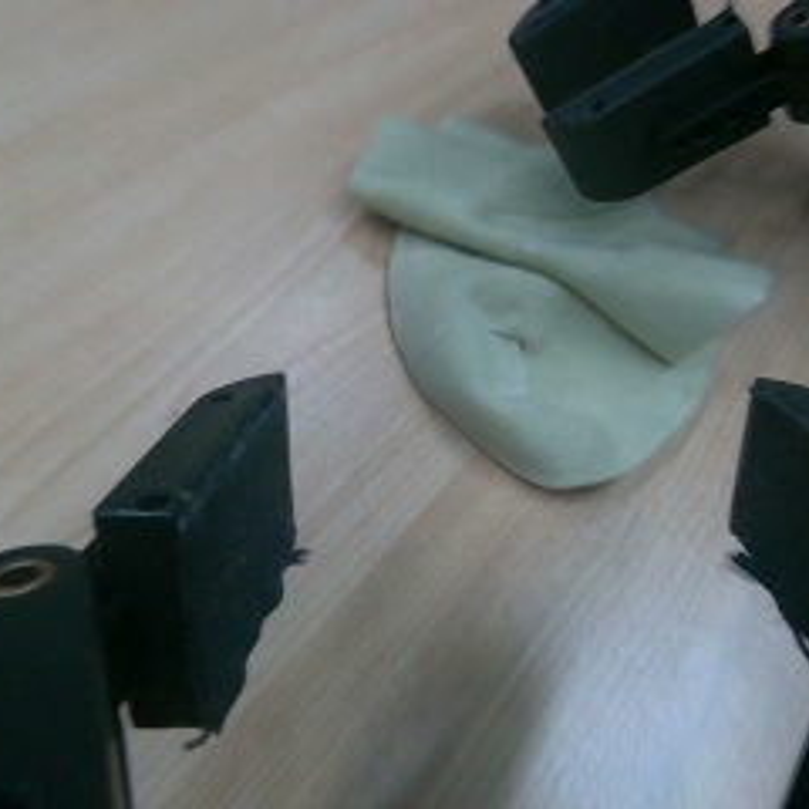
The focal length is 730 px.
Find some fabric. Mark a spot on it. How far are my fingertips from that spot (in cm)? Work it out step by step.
Where the fingertips would meet: at (510, 453), depth ≈ 11.4 cm
Fabric: at (564, 298), depth ≈ 16.7 cm
Ahead = object depth − fingertip depth = 16.7 − 11.4 = 5.3 cm
Right of the fingertips ≈ 1.7 cm
Down from the fingertips ≈ -3.2 cm
Total distance = √(ahead² + right² + down²) = √(5.3² + 1.7² + (-3.2)²) = 6.4 cm
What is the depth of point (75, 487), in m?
0.126
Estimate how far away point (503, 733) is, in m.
0.119
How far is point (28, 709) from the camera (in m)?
0.052
